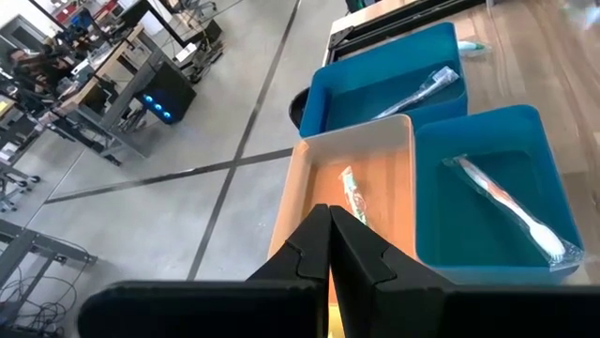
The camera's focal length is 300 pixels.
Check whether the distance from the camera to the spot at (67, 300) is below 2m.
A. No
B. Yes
A. No

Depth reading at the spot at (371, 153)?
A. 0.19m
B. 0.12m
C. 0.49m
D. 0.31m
C. 0.49m

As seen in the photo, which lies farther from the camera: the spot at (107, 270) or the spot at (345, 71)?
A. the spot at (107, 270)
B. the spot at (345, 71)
A. the spot at (107, 270)

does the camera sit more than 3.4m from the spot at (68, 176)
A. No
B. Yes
B. Yes

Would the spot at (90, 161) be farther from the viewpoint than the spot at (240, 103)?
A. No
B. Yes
B. Yes

